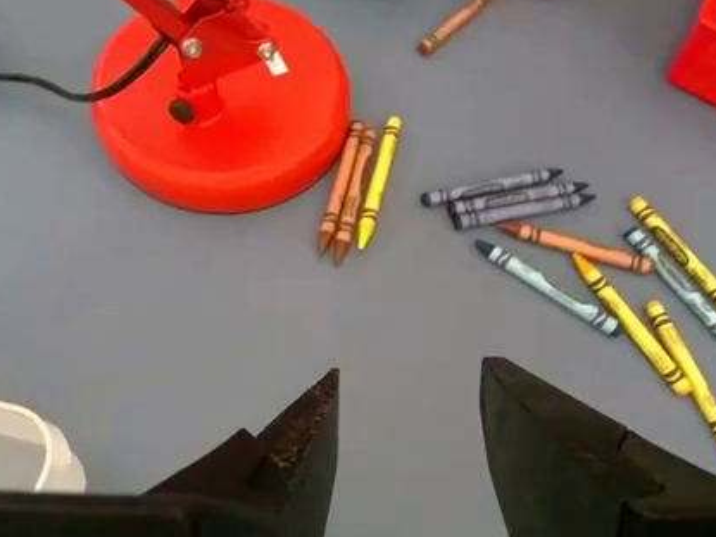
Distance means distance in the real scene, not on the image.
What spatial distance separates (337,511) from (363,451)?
0.097 ft

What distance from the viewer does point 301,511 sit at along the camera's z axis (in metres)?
0.068

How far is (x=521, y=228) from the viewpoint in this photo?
0.322 metres

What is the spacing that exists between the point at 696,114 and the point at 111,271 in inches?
15.22

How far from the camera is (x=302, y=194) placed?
0.321 m

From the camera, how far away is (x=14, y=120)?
31.9cm

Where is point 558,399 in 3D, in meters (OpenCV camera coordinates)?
(0.030, 0.020, 0.085)

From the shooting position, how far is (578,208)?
0.340m

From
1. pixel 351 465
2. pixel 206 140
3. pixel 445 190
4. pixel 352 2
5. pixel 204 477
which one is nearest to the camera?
pixel 204 477

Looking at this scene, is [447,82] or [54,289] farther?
[447,82]

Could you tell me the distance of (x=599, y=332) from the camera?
0.307 metres

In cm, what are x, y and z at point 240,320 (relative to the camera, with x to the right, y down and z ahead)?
(-6.0, 2.7, 28.4)

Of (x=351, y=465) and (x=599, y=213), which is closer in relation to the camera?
(x=351, y=465)

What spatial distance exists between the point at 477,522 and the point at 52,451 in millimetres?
184

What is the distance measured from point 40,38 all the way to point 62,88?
0.143 feet

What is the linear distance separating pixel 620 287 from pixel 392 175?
145 mm

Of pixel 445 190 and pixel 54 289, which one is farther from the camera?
pixel 445 190

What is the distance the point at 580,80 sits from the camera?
387 mm

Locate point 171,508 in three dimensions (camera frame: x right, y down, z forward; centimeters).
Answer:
(-1.2, 1.5, 3.4)

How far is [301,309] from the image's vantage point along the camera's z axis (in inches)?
11.44

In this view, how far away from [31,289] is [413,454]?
0.681ft

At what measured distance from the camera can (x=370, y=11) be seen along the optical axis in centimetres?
39.0

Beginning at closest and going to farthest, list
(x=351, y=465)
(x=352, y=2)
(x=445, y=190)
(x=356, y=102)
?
(x=351, y=465)
(x=445, y=190)
(x=356, y=102)
(x=352, y=2)
